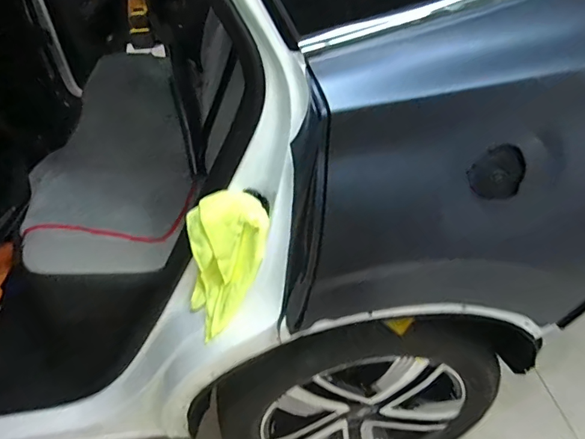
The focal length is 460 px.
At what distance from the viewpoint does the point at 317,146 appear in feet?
2.227

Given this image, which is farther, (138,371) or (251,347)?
(138,371)

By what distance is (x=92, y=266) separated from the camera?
1036mm

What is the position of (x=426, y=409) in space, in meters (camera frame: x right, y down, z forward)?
(0.346, 0.493, 1.196)

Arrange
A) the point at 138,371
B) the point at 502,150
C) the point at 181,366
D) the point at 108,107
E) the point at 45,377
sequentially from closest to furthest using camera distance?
the point at 502,150
the point at 181,366
the point at 138,371
the point at 45,377
the point at 108,107

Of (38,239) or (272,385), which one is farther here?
(272,385)

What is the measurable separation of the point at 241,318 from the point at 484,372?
69.4 cm

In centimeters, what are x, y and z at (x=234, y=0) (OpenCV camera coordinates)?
(-8.3, -31.2, 65.0)

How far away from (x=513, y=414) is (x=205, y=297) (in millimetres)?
1161

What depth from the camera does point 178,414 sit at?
1044 millimetres

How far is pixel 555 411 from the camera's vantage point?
1509mm

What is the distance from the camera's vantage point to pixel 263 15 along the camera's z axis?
64.6 cm

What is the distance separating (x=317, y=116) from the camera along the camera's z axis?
2.183ft

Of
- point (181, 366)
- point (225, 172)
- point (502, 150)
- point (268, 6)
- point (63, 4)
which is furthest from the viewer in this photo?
point (63, 4)

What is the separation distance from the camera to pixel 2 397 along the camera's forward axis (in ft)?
4.236

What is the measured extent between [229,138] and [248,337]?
0.363 m

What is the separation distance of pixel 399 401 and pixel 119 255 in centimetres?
79.3

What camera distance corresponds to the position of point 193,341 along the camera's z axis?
90.5 cm

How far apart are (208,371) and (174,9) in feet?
7.618

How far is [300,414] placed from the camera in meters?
1.102

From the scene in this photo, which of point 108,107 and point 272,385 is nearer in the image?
point 272,385

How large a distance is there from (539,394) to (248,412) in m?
0.984

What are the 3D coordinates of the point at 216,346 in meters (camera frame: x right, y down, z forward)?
(-0.146, 0.243, 0.874)
